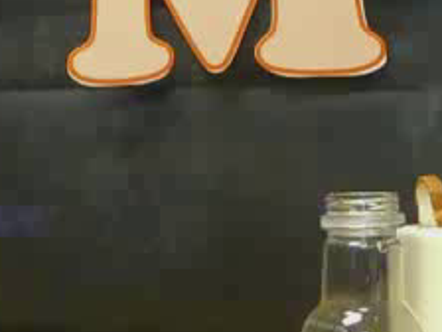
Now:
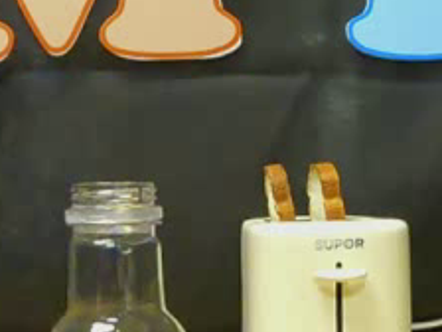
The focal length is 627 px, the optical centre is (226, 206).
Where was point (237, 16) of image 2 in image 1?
[381, 35]
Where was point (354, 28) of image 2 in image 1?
out of view
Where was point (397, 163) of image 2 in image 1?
out of view
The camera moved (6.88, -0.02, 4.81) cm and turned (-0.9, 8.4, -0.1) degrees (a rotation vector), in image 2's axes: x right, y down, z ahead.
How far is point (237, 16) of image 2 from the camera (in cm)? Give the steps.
In image 1: (381, 35)
Lens distortion: too large to triangulate
Estimated depth ≈ 67.1 cm
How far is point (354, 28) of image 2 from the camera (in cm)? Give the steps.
In image 1: out of view, so can't triangulate
Estimated depth ≈ 68.1 cm
